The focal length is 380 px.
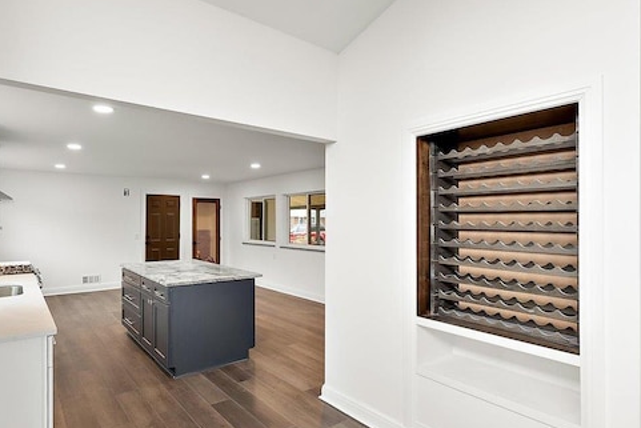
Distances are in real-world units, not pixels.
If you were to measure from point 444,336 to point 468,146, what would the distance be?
4.04 ft

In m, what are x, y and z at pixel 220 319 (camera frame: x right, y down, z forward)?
(-1.01, 1.06, 3.67)

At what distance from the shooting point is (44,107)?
3.14 metres

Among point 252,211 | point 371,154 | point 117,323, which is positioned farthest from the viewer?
point 252,211

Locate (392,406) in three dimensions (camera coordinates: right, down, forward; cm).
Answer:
(47, 127, 252)

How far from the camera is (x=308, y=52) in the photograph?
2.82 metres

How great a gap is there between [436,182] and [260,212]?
21.9 ft

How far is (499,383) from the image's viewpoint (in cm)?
223

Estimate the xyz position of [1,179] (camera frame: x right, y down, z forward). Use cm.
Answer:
(-571, -62, 628)

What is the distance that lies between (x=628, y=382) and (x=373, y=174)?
5.44 ft

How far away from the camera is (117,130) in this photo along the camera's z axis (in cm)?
399

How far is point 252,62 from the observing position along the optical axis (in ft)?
8.09

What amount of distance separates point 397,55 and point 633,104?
1.31 m

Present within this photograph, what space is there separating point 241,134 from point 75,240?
5001mm

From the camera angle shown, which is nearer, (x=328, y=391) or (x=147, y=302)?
(x=328, y=391)

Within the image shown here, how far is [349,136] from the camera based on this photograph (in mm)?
2864

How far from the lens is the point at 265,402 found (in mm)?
2939

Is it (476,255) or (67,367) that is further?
(67,367)

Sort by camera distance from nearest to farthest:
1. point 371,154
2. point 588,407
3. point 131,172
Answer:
point 588,407 < point 371,154 < point 131,172

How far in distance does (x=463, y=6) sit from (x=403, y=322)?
1.87m

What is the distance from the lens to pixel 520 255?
91.1 inches

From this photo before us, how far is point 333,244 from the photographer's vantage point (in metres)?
3.00

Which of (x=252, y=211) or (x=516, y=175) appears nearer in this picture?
(x=516, y=175)
